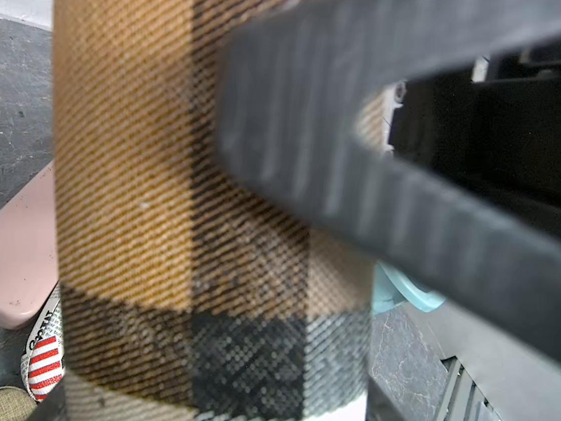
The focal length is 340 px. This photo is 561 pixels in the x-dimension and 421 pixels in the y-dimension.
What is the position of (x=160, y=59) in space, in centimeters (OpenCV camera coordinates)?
(-1.7, -2.0, 4.5)

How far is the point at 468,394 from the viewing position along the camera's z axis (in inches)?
27.84

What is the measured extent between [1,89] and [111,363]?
43.0 centimetres

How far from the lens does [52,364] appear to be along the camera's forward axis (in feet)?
0.689

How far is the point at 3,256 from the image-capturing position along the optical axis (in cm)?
22.3

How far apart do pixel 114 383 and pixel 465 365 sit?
842 millimetres

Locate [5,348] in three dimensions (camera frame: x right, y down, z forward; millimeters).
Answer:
(-200, 95, 222)

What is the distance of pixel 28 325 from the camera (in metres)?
0.237

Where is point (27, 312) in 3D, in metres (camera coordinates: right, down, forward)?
(-0.181, 0.070, 0.219)

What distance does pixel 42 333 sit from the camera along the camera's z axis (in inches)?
8.41

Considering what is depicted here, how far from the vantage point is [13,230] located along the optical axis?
0.238 metres

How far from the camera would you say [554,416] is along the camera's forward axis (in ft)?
2.332

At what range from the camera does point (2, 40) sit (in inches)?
14.24

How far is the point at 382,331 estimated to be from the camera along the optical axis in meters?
0.630
